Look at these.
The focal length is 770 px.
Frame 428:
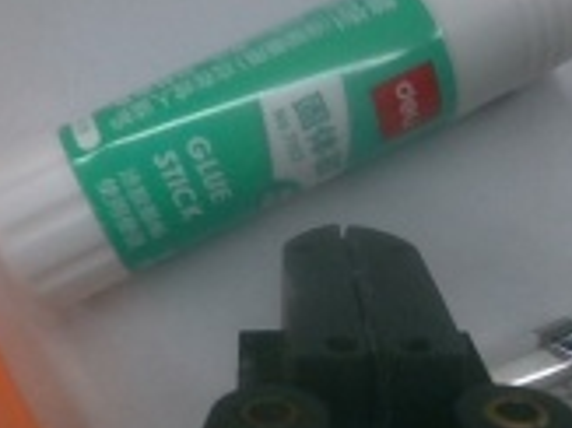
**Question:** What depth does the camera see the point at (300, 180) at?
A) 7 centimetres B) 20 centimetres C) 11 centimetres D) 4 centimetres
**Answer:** C

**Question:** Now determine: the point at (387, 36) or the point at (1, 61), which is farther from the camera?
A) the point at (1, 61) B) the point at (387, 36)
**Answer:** A

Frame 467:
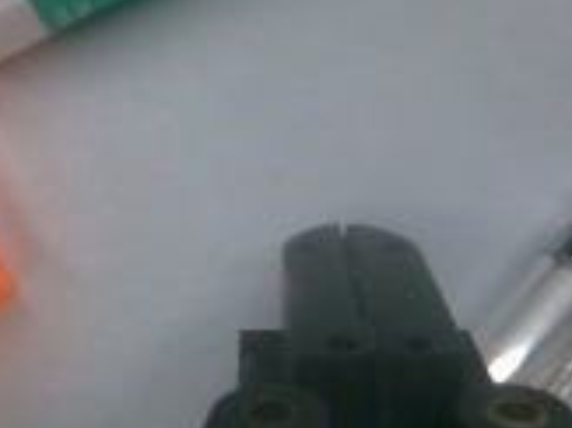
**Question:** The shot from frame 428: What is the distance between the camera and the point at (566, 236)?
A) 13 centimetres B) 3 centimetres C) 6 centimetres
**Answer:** A

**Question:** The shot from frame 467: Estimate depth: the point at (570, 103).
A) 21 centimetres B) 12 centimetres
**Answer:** B

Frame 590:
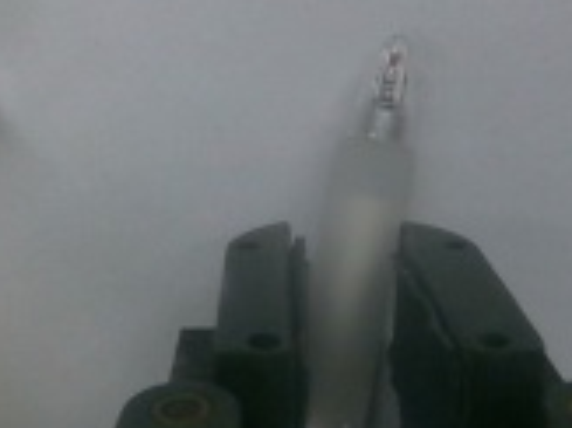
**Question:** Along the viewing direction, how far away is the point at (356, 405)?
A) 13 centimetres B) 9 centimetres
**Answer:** B

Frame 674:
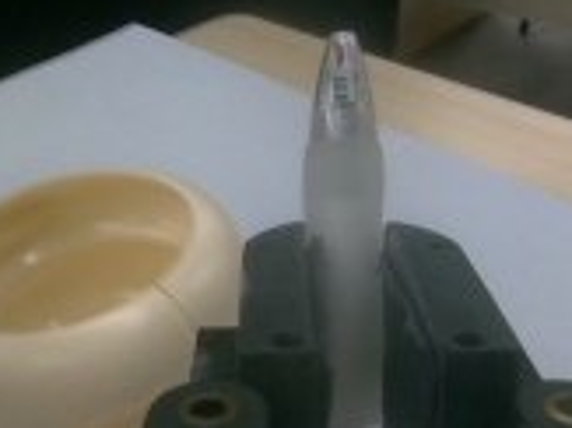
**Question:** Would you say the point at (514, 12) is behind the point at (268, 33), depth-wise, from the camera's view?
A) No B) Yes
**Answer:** B

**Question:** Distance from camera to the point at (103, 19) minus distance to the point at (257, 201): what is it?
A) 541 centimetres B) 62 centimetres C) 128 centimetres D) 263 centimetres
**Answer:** B

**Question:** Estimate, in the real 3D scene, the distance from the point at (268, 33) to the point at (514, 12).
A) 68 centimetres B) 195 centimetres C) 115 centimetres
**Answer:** C

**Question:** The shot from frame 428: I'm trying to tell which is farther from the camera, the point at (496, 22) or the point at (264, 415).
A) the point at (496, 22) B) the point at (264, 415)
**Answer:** A

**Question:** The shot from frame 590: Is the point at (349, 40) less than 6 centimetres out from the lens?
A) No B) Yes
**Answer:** A

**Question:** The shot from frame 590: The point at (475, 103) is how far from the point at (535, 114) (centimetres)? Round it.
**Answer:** 1 centimetre

